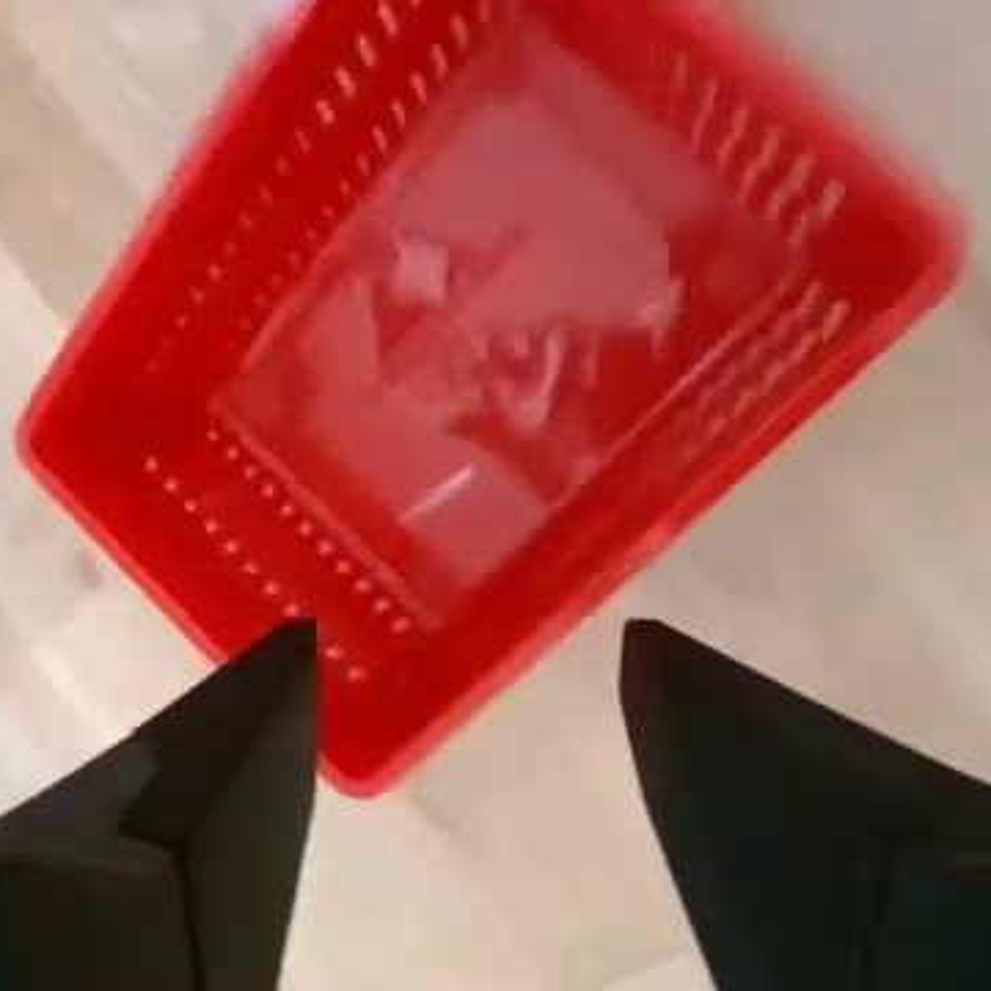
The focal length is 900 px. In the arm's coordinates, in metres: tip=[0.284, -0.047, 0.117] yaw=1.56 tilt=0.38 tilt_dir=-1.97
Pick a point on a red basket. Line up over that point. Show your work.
Red basket: pixel (532, 251)
Where the gripper would land: (600, 490)
Error right in the image ≈ -0.019 m
Error up in the image ≈ 0.056 m
Image right, in the arm's axes = (cos(yaw), sin(yaw)) = (cos(1.56), sin(1.56)) = (0.011, 1.000)
Image up, in the arm's axes = (-sin(yaw), cos(yaw)) = (-1.000, 0.011)
Move = error right × image right + error up × image up = -0.019 × (0.011, 1.000) + 0.056 × (-1.000, 0.011) = (-0.056, -0.018) m
Target = tip + move = (0.284, -0.047) + (-0.056, -0.018) = (0.228, -0.065) m
Distance to move = √((-0.056)² + (-0.018)²) = 0.059 m
Already lined up (within 0.02 m)? 0.059 ≥ 0.02, so no
